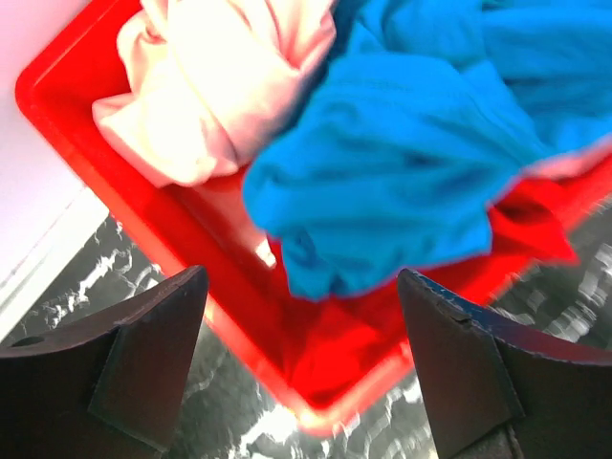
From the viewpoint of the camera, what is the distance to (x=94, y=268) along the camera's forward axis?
1.041ft

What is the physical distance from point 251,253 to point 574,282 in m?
0.256

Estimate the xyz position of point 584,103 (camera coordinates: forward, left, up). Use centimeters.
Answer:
(14.9, -11.2, 5.2)

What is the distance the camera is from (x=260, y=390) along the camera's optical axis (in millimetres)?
309

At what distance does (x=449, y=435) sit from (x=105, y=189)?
8.69 inches

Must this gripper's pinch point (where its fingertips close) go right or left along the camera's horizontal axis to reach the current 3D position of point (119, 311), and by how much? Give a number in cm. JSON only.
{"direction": "left", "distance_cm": 4.7}

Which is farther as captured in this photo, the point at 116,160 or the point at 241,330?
the point at 116,160

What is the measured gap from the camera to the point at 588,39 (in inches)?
5.65

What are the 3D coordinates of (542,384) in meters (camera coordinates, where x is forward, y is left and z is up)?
(0.063, -0.040, -0.026)

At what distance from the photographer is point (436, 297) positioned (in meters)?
0.114

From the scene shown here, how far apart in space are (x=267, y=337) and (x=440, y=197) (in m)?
0.140

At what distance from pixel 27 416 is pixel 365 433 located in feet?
0.969

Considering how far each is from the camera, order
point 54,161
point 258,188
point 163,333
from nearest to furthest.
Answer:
point 163,333
point 258,188
point 54,161

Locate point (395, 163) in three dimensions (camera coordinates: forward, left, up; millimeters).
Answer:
(161, -38, 30)

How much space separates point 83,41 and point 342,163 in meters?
0.191

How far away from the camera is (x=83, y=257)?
0.318 meters

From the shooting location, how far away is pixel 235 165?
9.23 inches

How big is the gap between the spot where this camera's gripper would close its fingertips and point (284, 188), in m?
0.048

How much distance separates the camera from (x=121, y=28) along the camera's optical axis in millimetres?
239

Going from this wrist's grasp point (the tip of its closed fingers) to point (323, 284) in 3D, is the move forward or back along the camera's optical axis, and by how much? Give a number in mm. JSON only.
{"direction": "forward", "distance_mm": 60}

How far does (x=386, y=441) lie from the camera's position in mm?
303

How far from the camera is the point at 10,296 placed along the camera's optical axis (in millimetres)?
323

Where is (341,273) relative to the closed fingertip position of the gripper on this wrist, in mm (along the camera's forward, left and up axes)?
(47, -20, -2)

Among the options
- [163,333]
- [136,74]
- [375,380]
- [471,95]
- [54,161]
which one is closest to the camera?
[163,333]

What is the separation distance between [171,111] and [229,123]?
0.056 metres

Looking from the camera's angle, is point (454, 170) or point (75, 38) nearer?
point (454, 170)
